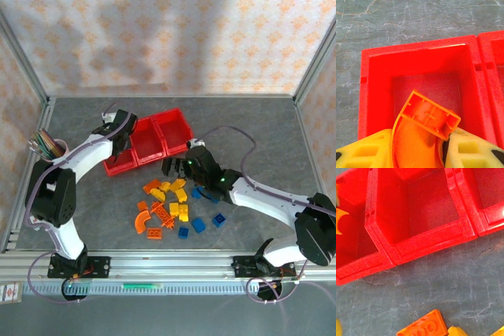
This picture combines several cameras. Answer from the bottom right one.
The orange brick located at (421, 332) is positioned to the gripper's left.
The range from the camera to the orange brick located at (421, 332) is twenty-five centimetres.
